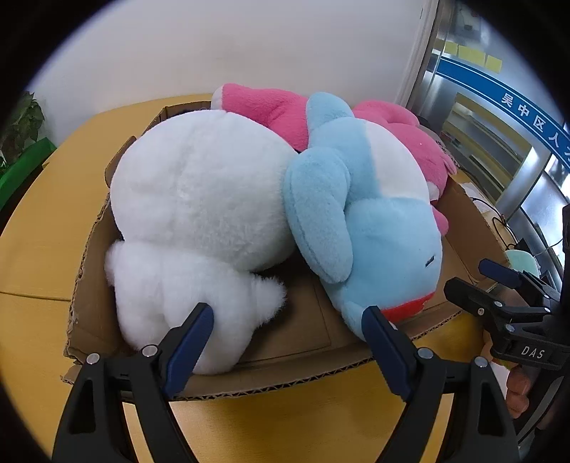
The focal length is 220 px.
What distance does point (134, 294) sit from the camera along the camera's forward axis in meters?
0.101

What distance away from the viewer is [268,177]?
0.396 feet

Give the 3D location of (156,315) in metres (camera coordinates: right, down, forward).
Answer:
(-0.076, 0.041, 0.107)

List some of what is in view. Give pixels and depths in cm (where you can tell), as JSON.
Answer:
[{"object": "white plush", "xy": [200, 199], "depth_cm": 10.9}, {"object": "open cardboard box", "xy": [296, 328], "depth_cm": 17.0}, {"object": "mint-green plush", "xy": [520, 260]}, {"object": "pink bear", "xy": [271, 107], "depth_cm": 24.4}, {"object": "blue plush", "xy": [371, 207], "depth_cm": 12.9}]

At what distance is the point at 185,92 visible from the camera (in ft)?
1.918

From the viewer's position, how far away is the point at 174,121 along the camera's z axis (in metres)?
0.107

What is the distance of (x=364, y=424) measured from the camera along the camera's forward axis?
0.126m

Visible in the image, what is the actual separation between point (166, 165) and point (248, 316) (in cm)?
10.0

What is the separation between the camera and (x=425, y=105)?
0.713 meters

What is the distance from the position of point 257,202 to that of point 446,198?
32.7 centimetres

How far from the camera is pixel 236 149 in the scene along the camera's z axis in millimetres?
114

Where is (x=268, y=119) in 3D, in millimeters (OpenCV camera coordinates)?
(-23, -166, 253)

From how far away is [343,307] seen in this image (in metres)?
0.137

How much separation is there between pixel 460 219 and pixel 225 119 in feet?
1.125

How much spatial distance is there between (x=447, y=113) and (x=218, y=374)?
3.624 feet

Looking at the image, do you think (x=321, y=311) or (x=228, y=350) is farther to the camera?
(x=321, y=311)

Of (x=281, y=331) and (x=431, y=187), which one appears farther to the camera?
(x=431, y=187)

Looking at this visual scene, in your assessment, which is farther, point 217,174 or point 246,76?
point 246,76
